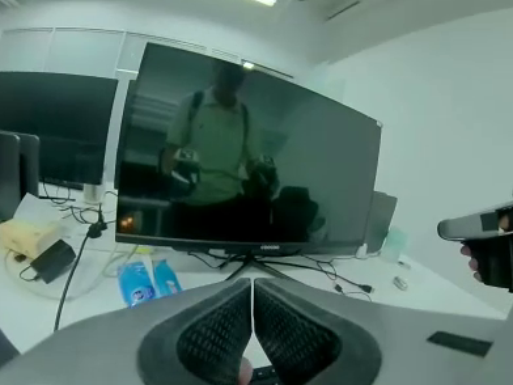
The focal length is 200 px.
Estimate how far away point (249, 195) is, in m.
0.38
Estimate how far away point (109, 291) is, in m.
0.30
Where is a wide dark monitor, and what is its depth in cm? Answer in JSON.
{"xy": [285, 161], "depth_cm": 39.9}
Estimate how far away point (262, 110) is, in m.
0.37
